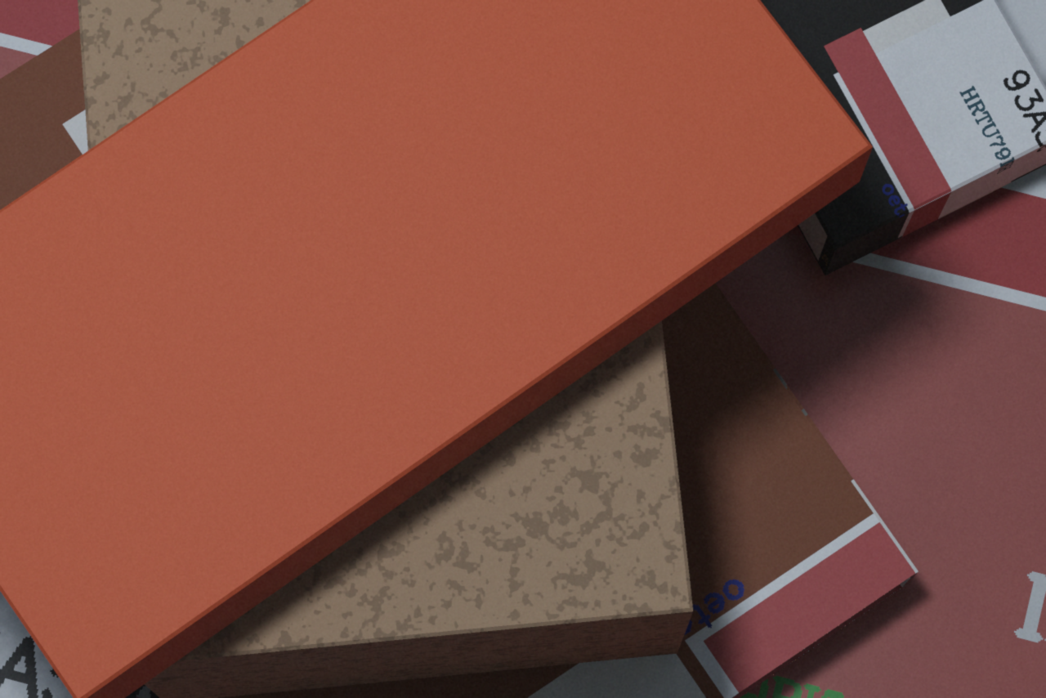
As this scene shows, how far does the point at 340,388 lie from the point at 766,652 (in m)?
0.161

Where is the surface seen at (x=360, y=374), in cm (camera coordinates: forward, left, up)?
(68.7, 3.6, -0.6)

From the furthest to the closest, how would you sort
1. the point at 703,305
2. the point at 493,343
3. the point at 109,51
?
1. the point at 703,305
2. the point at 109,51
3. the point at 493,343

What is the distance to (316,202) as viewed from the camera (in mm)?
695

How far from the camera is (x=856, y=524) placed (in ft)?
2.613

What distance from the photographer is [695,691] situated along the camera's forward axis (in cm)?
78.7

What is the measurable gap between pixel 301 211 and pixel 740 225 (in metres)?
0.099

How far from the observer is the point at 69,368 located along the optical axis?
2.255ft

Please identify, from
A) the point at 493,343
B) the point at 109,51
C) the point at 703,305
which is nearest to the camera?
the point at 493,343

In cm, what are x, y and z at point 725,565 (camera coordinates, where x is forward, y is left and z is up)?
(79.4, -5.2, -5.6)

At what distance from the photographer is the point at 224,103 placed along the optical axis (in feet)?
2.297

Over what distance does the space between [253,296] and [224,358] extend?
1.6cm

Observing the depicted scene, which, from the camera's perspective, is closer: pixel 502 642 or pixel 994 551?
pixel 502 642

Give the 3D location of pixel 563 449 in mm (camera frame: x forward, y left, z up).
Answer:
(715, -9, -23)

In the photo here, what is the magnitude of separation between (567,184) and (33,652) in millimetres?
217

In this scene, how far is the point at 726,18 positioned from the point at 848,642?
192 millimetres

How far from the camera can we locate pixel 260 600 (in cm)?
70.4

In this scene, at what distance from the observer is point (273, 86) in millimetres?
701

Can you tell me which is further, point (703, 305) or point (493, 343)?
point (703, 305)

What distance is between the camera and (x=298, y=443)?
68.3 cm

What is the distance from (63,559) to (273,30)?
129 mm

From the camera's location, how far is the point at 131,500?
26.81 inches
